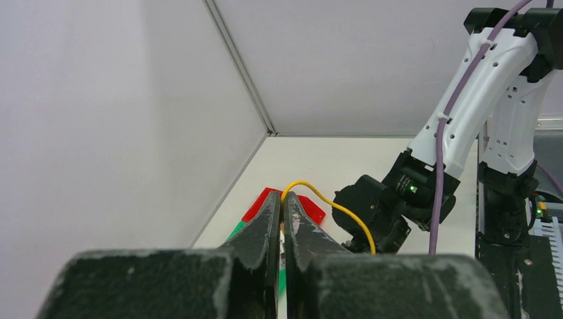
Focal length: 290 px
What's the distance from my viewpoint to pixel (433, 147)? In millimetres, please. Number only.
359
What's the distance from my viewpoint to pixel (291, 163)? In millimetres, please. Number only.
970
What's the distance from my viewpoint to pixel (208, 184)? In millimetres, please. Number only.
931
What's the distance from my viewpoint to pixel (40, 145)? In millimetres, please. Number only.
557
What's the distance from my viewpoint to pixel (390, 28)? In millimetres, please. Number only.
742
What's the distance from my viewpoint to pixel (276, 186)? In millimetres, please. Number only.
913
